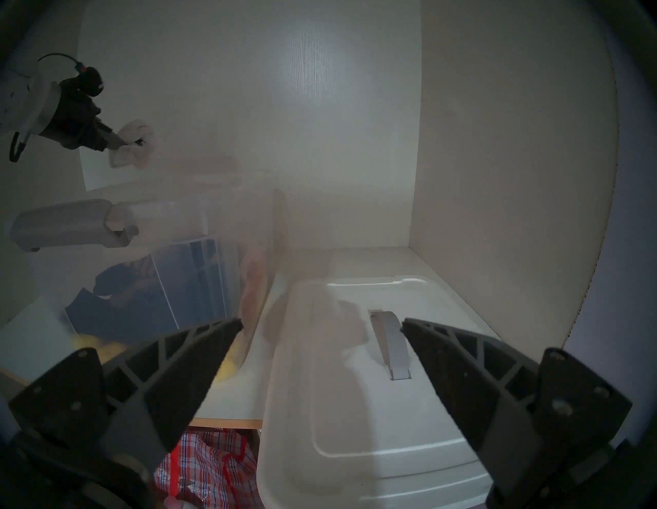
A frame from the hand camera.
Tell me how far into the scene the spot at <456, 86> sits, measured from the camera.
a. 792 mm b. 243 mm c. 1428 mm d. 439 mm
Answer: d
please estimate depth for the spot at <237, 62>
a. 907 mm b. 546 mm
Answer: b
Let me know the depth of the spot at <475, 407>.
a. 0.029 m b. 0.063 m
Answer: b
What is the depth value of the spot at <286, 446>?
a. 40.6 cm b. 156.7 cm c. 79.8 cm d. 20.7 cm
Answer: d
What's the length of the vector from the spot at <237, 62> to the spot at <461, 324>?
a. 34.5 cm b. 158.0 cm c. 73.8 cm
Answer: c
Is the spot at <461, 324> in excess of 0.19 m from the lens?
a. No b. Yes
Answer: b
